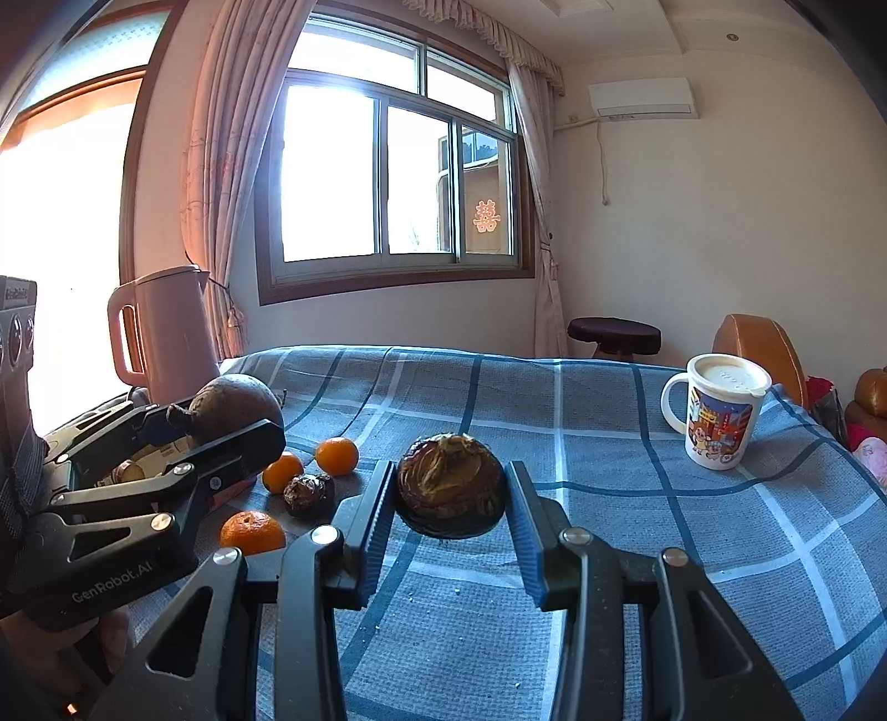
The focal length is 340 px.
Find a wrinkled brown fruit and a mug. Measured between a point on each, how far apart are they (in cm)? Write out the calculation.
Wrinkled brown fruit: pixel (450, 481), depth ≈ 10.4 cm
Mug: pixel (728, 389), depth ≈ 23.0 cm
Difference in the image plane ≈ 25.4 cm
Depth difference = 23.0 - 10.4 = 12.6 cm
Distance = √(difference in the image plane² + depth difference²) = √(25.4² + 12.6²) = 28.4 cm
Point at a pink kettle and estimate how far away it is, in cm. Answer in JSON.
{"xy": [180, 364], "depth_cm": 40.1}
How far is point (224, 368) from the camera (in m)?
0.57
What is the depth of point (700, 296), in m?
1.74
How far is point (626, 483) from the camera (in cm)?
26.6
